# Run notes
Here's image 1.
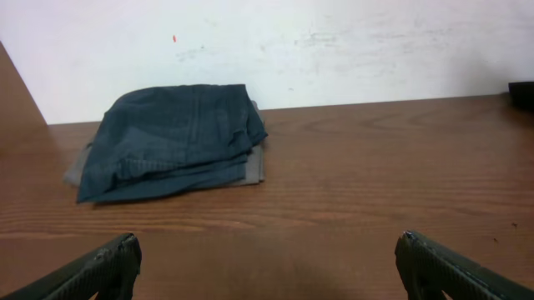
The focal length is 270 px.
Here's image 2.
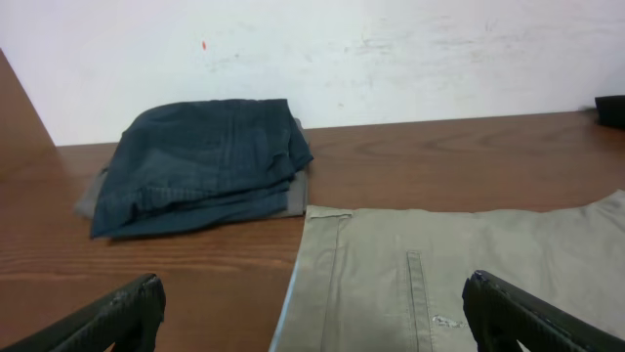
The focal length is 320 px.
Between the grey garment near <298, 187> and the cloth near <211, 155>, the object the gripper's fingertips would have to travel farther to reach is the cloth.
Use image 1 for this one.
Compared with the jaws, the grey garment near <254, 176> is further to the left in the image.
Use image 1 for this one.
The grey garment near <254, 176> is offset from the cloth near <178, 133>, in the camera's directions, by 0.12m right, 0.06m down and 0.04m back.
